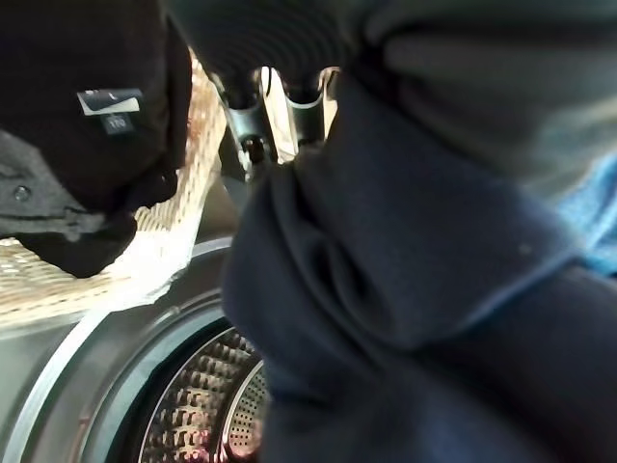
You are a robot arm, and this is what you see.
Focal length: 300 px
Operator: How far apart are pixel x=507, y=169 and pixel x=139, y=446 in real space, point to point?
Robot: About 18.1 in.
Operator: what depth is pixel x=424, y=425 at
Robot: About 2.6 in.
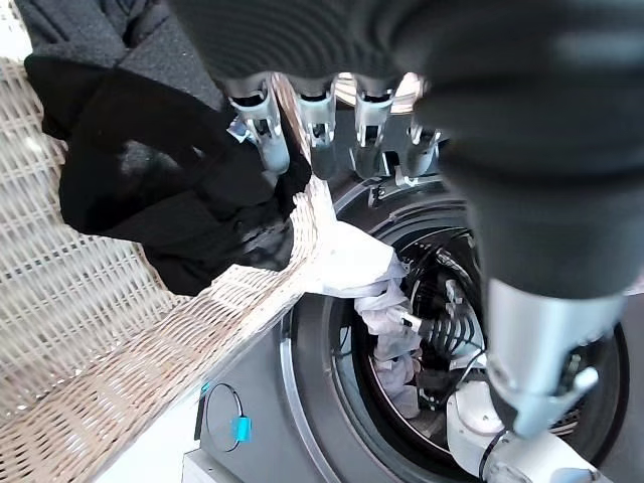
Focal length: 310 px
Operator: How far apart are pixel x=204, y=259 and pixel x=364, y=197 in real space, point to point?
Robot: About 10.3 in.
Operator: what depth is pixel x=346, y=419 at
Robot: About 16.8 in.
